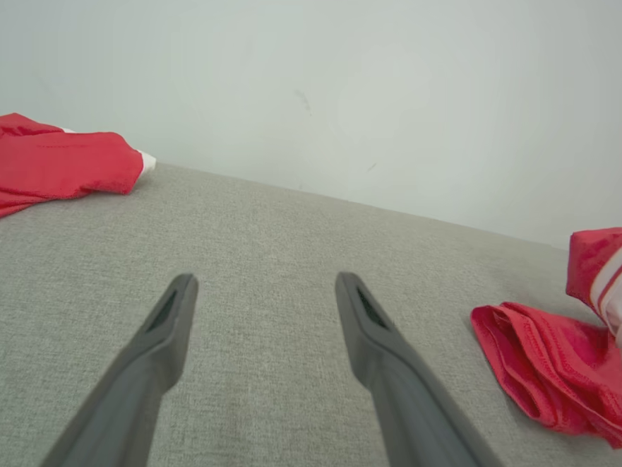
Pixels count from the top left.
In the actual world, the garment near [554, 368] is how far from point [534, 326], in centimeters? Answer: Straight line: 3 centimeters.
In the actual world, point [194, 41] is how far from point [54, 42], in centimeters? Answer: Straight line: 21 centimeters.
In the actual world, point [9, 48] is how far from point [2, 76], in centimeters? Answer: Straight line: 5 centimeters.
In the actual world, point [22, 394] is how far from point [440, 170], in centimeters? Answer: Straight line: 72 centimeters.
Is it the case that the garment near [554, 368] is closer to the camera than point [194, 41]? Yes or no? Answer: yes
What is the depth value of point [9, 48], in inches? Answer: Approximately 18 inches.
